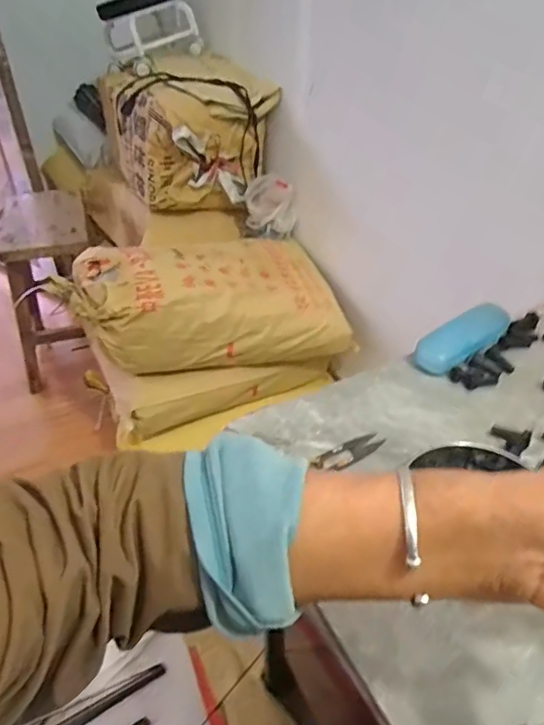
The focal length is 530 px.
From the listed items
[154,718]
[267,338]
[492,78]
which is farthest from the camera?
[267,338]

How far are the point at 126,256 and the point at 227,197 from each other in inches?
19.15

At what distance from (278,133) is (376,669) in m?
1.482

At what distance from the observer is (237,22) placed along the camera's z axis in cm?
168.8

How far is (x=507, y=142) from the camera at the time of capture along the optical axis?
35.11 inches

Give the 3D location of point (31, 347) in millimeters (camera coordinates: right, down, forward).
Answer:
(-839, -54, 1865)

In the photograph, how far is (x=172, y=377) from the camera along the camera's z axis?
4.314 feet

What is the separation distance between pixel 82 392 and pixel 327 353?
0.826m

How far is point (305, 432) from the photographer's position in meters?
0.568

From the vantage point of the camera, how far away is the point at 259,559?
233mm

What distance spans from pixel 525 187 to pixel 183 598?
0.891 metres

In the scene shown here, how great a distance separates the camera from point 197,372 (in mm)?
1322

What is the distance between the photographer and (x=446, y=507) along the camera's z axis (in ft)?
0.709

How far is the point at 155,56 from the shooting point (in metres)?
1.837

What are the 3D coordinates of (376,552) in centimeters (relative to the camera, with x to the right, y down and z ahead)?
(4.5, 8.2, 23.0)

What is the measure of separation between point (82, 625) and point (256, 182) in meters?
1.449

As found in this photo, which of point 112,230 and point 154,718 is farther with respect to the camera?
point 112,230

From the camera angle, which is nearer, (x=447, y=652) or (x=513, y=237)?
(x=447, y=652)

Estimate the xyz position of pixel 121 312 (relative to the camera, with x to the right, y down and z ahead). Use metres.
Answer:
(-0.330, -0.110, 1.173)

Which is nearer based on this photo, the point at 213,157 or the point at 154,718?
the point at 154,718

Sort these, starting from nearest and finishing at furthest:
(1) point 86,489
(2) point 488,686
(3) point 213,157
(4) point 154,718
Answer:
(1) point 86,489
(2) point 488,686
(4) point 154,718
(3) point 213,157

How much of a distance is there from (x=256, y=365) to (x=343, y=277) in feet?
1.035

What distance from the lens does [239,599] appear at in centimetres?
24.0
